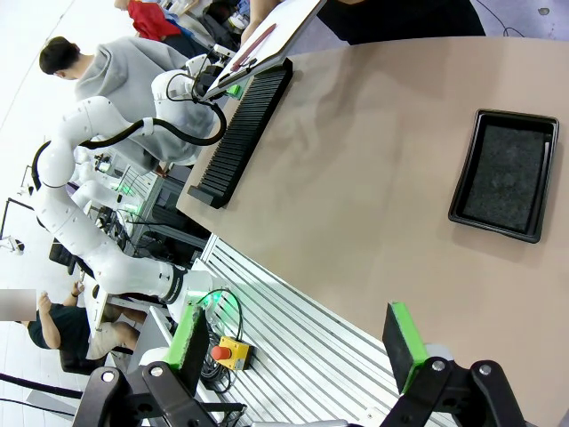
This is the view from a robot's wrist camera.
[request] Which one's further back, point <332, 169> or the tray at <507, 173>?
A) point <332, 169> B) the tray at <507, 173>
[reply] A
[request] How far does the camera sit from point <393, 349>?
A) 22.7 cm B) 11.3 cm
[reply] B
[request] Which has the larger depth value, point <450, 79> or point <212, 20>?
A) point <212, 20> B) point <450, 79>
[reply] A
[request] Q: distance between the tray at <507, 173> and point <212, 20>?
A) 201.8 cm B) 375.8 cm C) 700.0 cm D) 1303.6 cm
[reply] B
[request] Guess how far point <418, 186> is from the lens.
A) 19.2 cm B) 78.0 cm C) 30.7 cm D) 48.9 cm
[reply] D
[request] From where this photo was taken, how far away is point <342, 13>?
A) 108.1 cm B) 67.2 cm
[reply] B
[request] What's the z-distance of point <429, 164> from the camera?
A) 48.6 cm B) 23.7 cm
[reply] A
